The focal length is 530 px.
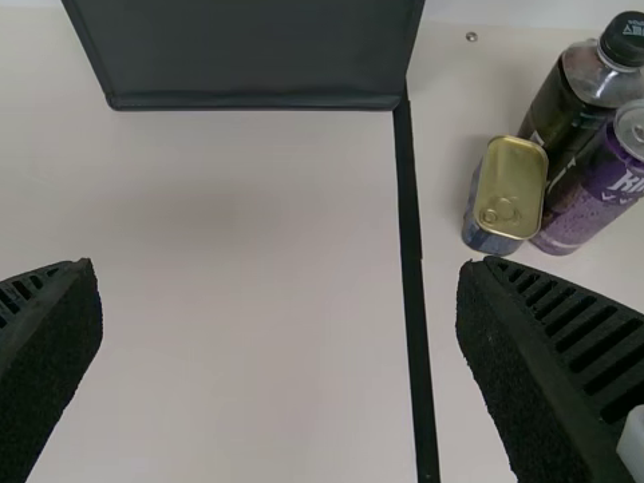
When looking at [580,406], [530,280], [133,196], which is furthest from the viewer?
[133,196]

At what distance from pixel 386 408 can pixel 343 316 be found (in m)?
0.08

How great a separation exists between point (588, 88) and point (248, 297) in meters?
0.32

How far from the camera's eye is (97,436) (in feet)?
1.30

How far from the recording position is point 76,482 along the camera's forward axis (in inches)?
15.04

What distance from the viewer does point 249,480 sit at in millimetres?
389

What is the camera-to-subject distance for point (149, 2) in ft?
1.28

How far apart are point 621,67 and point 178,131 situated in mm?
386

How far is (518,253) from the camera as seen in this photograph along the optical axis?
1.577 feet

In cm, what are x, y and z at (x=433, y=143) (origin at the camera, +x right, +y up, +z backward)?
(11.1, 9.8, -52.6)

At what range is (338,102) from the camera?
1.717 feet

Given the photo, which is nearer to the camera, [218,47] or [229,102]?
[218,47]

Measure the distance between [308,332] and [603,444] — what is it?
14.96 inches

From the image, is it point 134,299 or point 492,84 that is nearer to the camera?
point 134,299

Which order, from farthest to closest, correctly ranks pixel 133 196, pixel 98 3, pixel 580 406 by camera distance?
pixel 133 196
pixel 98 3
pixel 580 406

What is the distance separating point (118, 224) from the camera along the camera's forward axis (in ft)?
1.54

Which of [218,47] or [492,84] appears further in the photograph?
[492,84]

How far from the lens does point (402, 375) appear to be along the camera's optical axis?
42.8 centimetres

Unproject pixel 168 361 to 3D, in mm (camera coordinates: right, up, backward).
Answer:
(-124, -97, -422)

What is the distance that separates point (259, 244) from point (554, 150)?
27.4cm

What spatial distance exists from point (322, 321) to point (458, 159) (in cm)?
21.4

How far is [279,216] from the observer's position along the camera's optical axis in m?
0.48

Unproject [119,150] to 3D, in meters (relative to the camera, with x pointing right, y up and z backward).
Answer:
(-0.195, 0.088, -0.503)
